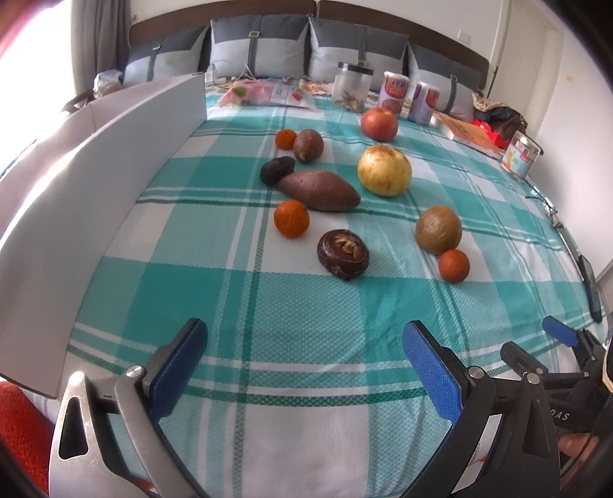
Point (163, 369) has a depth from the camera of 6.7 centimeters.
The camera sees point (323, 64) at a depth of 97.0 centimeters.
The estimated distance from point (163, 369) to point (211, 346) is 7.8 centimeters.
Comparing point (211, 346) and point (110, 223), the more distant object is point (110, 223).
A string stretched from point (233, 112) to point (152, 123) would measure 23.9 centimeters.
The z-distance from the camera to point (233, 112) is 41.0 centimeters.
